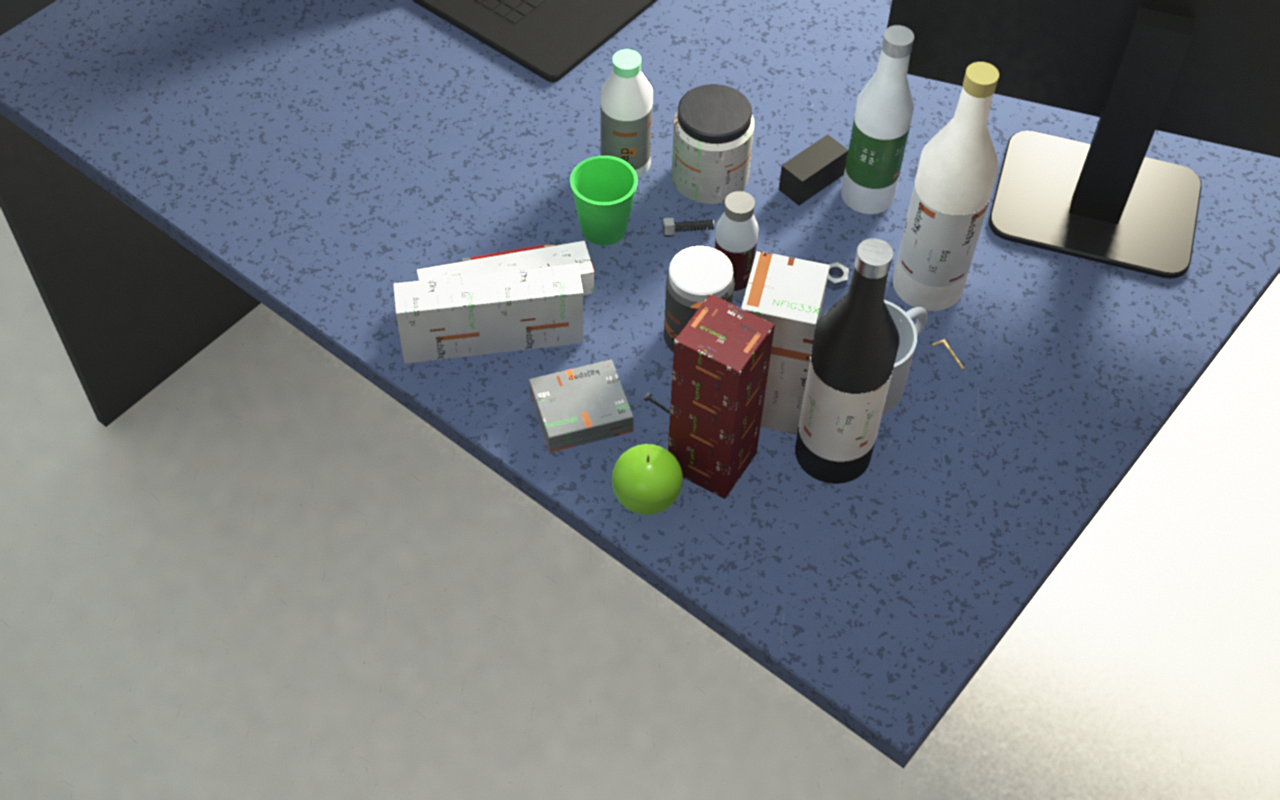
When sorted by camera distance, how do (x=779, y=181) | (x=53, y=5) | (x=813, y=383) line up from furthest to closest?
(x=53, y=5)
(x=779, y=181)
(x=813, y=383)

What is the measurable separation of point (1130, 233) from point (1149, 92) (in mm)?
194

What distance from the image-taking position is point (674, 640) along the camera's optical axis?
7.422 feet

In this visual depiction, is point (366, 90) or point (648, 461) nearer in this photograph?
point (648, 461)

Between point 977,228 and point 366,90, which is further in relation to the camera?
point 366,90

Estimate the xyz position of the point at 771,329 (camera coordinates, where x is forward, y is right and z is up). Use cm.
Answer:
(139.2, 11.6, 6.2)

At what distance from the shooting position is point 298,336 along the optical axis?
101.20 inches

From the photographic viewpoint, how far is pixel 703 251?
1.570 metres

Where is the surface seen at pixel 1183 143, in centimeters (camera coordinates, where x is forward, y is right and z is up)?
(182.6, 62.9, 29.7)

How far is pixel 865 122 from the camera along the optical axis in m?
1.653

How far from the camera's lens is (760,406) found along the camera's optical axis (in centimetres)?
148.6

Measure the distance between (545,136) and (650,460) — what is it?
1.653 ft

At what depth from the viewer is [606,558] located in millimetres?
2339

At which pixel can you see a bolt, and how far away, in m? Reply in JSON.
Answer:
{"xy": [684, 226], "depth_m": 1.720}

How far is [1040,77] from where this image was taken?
1645mm

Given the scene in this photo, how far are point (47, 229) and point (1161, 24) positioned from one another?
1.444 meters

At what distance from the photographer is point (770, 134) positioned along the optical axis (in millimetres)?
1823

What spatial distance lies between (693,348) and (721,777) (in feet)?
3.116

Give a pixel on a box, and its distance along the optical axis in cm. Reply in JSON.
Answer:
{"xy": [489, 313], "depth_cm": 157.6}
